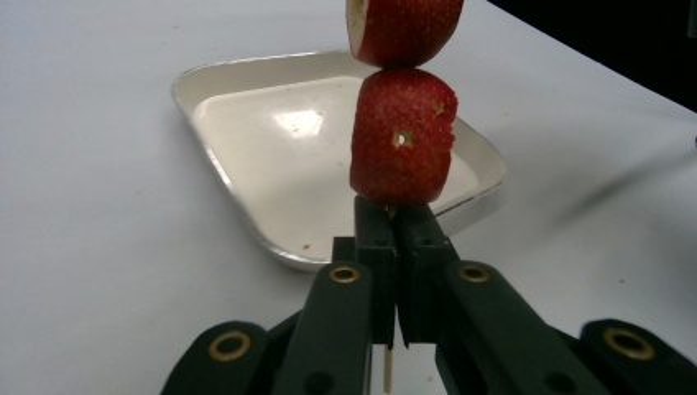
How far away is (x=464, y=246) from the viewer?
178mm

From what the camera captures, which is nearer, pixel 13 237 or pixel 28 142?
pixel 13 237

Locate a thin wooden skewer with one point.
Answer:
(388,372)

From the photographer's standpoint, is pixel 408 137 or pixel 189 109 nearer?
pixel 408 137

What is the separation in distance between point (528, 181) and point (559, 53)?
0.28m

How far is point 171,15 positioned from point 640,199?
1.215 ft

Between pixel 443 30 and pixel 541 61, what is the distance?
37.7 centimetres

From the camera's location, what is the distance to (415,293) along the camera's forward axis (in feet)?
0.25

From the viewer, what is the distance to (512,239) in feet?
0.62

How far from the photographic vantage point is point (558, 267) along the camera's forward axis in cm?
18.1

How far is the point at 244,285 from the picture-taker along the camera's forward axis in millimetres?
139

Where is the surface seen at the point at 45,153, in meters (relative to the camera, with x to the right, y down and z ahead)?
(-0.140, -0.020, 0.163)

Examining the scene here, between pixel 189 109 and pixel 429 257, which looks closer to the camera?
pixel 429 257

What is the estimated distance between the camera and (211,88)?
0.694 feet

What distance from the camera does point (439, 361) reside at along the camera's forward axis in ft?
0.25

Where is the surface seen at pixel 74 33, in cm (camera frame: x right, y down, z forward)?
(-18.2, -10.9, 23.5)

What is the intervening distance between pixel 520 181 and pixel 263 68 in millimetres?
178

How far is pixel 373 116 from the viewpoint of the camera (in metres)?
0.08
